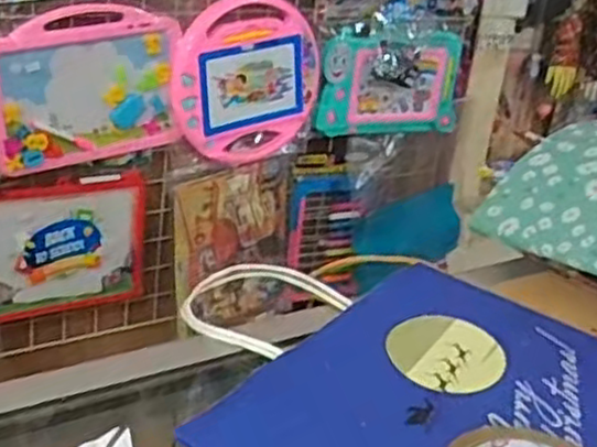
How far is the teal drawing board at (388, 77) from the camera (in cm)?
142.8
